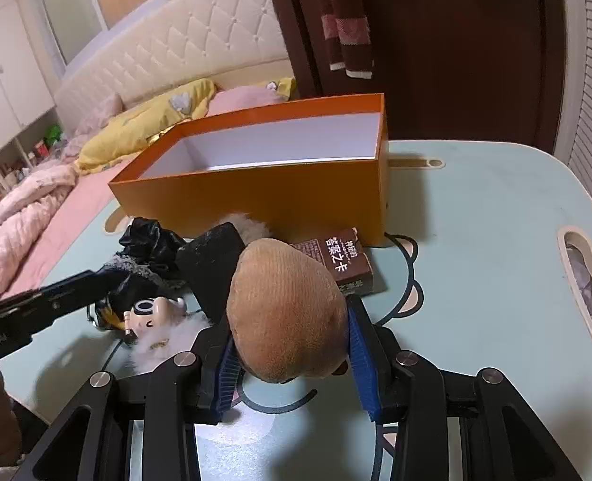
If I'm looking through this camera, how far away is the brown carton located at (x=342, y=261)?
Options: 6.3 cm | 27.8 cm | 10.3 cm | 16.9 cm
16.9 cm

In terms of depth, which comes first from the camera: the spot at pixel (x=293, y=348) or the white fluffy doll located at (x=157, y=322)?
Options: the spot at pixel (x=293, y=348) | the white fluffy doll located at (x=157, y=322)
the spot at pixel (x=293, y=348)

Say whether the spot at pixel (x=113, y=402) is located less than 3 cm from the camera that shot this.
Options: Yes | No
No

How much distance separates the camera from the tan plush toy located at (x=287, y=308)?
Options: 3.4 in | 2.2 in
3.4 in

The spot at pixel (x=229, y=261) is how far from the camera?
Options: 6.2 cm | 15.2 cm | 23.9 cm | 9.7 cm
15.2 cm

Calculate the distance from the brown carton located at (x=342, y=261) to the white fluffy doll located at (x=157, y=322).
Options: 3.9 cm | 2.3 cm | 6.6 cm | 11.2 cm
11.2 cm

